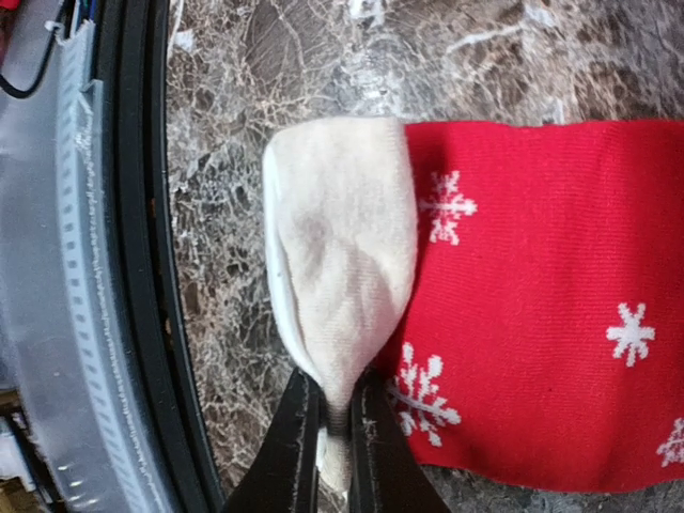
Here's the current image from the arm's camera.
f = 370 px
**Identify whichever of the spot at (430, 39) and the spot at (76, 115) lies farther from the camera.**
The spot at (76, 115)

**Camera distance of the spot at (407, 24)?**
7.6 centimetres

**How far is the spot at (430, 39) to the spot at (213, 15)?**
8.2 centimetres

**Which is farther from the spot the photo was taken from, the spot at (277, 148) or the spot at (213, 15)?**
The spot at (213, 15)

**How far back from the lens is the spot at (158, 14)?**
12.5 centimetres

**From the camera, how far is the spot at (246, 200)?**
10.8 centimetres

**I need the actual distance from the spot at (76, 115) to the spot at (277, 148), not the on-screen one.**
17.3 centimetres

